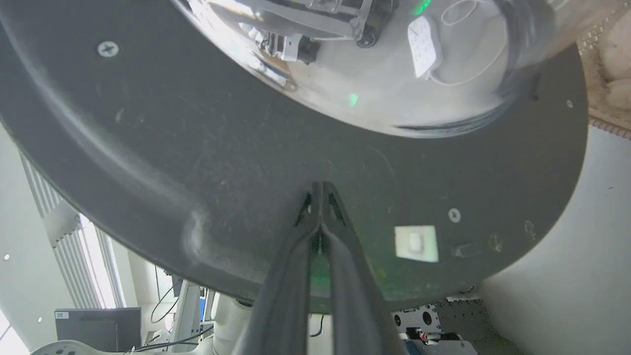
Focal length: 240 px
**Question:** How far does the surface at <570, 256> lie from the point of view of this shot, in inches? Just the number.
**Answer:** 15.8

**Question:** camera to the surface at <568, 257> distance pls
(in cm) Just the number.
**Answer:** 40.2

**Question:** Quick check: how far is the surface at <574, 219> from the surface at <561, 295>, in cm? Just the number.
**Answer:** 13.5

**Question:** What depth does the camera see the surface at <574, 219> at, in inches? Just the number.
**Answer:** 15.8

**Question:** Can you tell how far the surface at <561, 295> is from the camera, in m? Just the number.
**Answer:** 0.403

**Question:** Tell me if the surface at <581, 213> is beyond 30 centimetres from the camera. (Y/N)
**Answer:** Y

